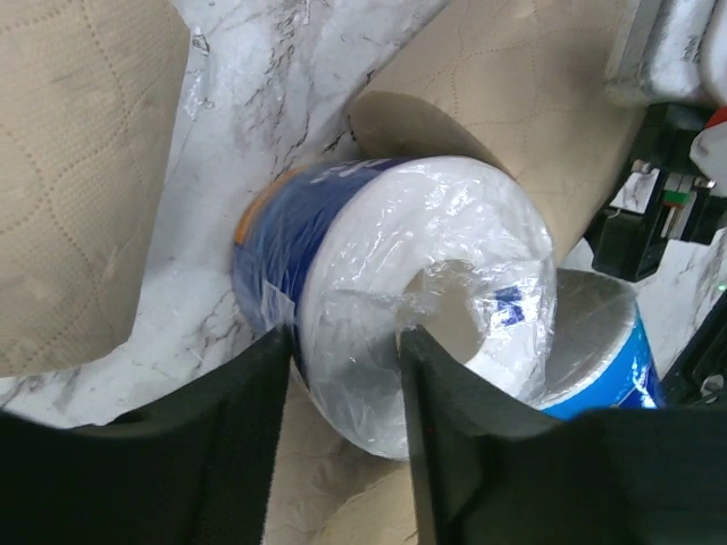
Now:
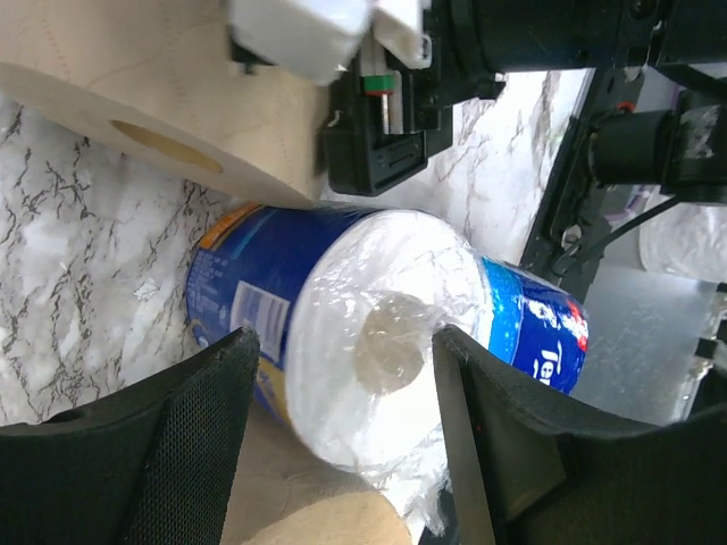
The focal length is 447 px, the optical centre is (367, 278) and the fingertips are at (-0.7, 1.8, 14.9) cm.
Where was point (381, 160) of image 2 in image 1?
[648, 256]
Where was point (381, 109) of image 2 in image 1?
[666, 217]
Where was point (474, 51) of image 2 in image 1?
out of view
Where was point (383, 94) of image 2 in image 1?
[673, 207]
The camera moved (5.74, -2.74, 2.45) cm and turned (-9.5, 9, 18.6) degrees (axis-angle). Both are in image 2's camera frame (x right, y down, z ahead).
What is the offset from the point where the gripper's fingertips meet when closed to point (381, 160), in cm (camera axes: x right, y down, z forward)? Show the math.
Match in image 1: (648, 256)
Lens distortion: small
Without the rotation = (648, 256) rotated by (9.5, -9, -18.6) degrees = (536, 111)
Disparity in x = 536 − 381 = 155 px
Pixels from centre = 536 − 367 = 169 px
Depth = (focal length × move right − pixels from centre × move ahead) / disparity = (447 × 5.74 − 169 × 2.45) / 155 = (2565.78 − 414.05) / 155 = 2151.73 / 155 = 13.9 cm
Right of the camera = (x − centre x) × depth / focal length = (381 − 367) × 13.9 / 447 = 0.4 cm
Down from the camera = (y − centre y) × depth / focal length = (160 − 278) × 13.9 / 447 = -3.7 cm
Offset = (right, down, depth) − fingertips = (0.4, -3.7, 13.9) − (-0.7, 1.8, 14.9) = (1.1, -5.5, -1.0) cm
Would closing now pinch that exact spot? no
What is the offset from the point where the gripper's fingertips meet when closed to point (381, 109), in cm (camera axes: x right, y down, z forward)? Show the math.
Match in image 1: (666, 217)
Lens distortion: small
Without the rotation = (666, 217) rotated by (9.5, -9, -18.6) degrees = (542, 69)
Disparity in x = 542 − 381 = 161 px
Pixels from centre = 542 − 367 = 175 px
Depth = (focal length × move right − pixels from centre × move ahead) / disparity = (447 × 5.74 − 175 × 2.45) / 161 = (2565.78 − 428.75) / 161 = 2137.03 / 161 = 13.3 cm
Right of the camera = (x − centre x) × depth / focal length = (381 − 367) × 13.3 / 447 = 0.4 cm
Down from the camera = (y − centre y) × depth / focal length = (109 − 278) × 13.3 / 447 = -5.0 cm
Offset = (right, down, depth) − fingertips = (0.4, -5.0, 13.3) − (-0.7, 1.8, 14.9) = (1.1, -6.8, -1.6) cm
Would closing now pinch that exact spot? no
